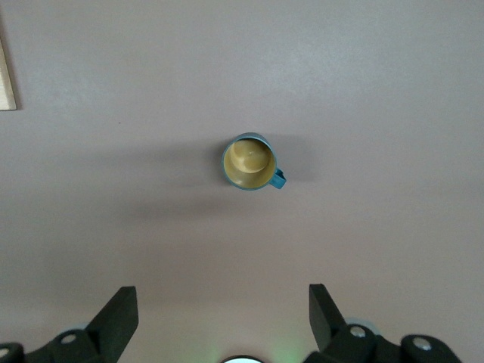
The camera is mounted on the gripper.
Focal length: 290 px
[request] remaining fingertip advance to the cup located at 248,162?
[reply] 37.3 centimetres
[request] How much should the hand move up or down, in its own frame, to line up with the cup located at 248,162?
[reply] Up 5.4 centimetres
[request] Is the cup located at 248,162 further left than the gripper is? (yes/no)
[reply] No
